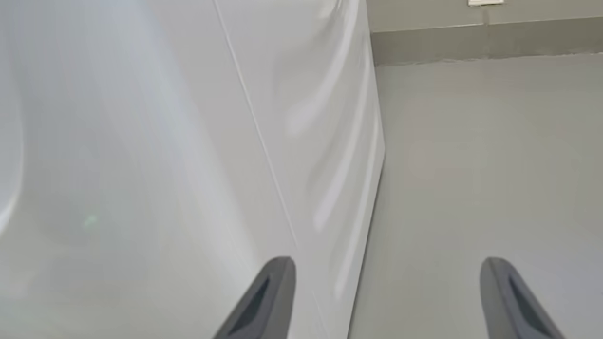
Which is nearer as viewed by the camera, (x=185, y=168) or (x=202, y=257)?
(x=185, y=168)

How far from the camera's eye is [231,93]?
24.2cm

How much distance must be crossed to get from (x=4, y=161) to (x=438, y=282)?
40.8 centimetres

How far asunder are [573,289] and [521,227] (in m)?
0.105

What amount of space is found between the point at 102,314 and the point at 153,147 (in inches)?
7.26

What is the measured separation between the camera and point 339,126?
0.443 meters

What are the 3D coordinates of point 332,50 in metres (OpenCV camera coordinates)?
(0.028, -0.103, 0.418)

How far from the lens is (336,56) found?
433mm

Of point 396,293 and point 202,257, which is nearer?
point 202,257

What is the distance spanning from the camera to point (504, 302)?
0.083 meters

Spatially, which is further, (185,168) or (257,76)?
(257,76)

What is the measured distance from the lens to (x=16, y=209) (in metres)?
0.294

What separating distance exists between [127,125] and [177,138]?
0.076 feet

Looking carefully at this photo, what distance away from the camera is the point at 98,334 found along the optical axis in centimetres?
37.8

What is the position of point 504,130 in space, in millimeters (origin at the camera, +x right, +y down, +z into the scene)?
(320, -62, 715)

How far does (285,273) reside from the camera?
0.099m

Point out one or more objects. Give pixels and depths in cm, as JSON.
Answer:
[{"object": "white washing machine", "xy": [146, 93], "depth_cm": 21.2}]

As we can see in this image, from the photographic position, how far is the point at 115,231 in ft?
0.931
